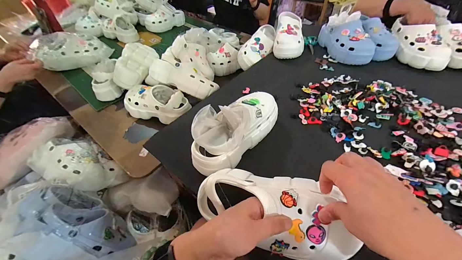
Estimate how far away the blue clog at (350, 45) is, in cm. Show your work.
Endpoints: (318, 38), (371, 39)
Physical size ≈ 20.0 cm
Apparent size = √((371 − 318)² + (39 − 38)²) = 53 px
Focal length ≈ 200 px
Distance = focal length × physical size / apparent size = 200 × 20.0 / 53 = 75.5 cm
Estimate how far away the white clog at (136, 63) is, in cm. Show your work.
Endpoints: (146, 45), (119, 86)
Physical size ≈ 19.9 cm
Apparent size = √((146 − 119)² + (86 − 45)²) = 49 px
Distance = focal length × physical size / apparent size = 200 × 19.9 / 49 = 81.2 cm
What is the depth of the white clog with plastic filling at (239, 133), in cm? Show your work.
Endpoints: (191, 144), (276, 121)
Physical size ≈ 19.9 cm
Apparent size = √((276 − 191)² + (144 − 121)²) = 88 px
Distance = focal length × physical size / apparent size = 200 × 19.9 / 88 = 45.2 cm
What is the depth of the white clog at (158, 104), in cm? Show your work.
Endpoints: (125, 95), (190, 108)
Physical size ≈ 23.5 cm
Apparent size = √((190 − 125)² + (108 − 95)²) = 66 px
Distance = focal length × physical size / apparent size = 200 × 23.5 / 66 = 71.2 cm
